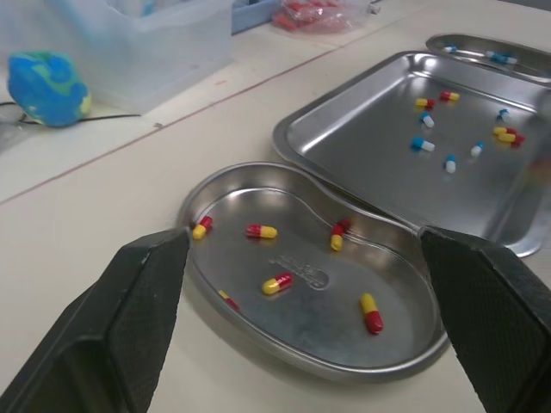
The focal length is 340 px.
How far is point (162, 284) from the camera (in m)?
0.077
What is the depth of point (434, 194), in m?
0.265
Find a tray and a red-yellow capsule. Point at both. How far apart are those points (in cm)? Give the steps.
Tray: at (311, 324), depth: about 18.6 cm
Red-yellow capsule: at (255, 231), depth: about 23.0 cm
Difference in the image plane: about 5.8 cm
Depth difference = 23.0 - 18.6 = 4.4 cm
Total distance = sqrt(difference in the image plane^2 + depth difference^2) = sqrt(5.8^2 + 4.4^2) = 7.3 cm
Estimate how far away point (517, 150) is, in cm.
31.4
